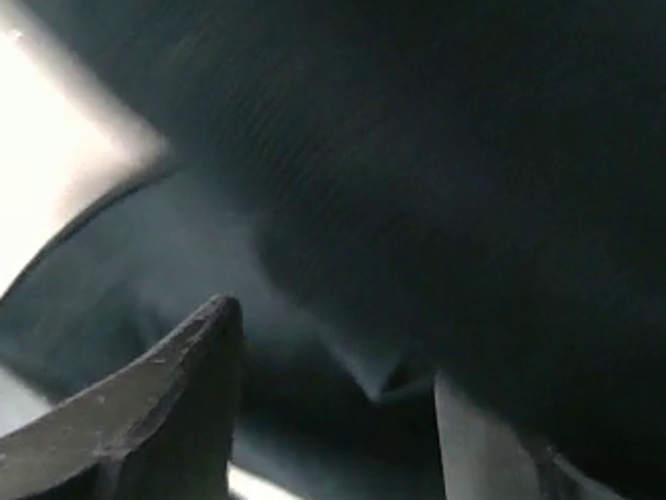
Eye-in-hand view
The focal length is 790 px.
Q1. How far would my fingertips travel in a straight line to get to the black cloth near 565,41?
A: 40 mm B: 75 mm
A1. B: 75 mm

